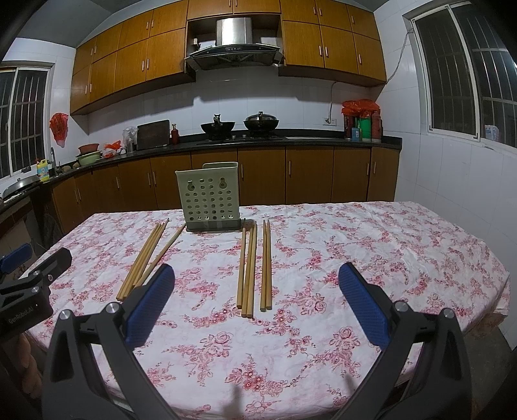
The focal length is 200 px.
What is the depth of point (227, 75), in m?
1.71
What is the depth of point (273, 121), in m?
1.60
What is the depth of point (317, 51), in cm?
132.9
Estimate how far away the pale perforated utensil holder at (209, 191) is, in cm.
44.1
